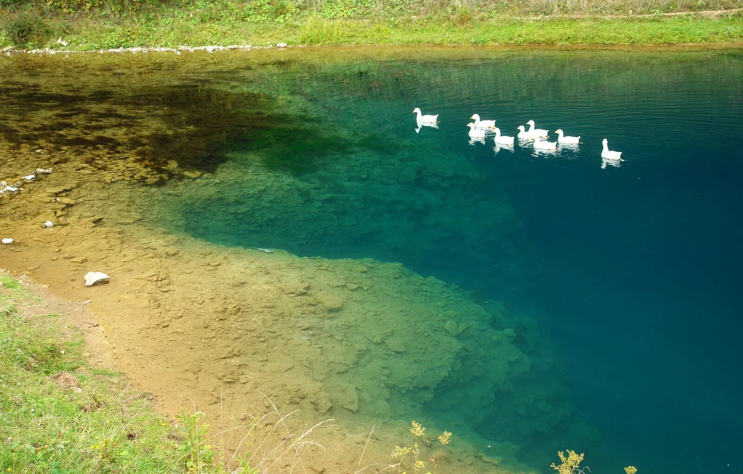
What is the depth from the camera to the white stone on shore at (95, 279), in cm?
793.8
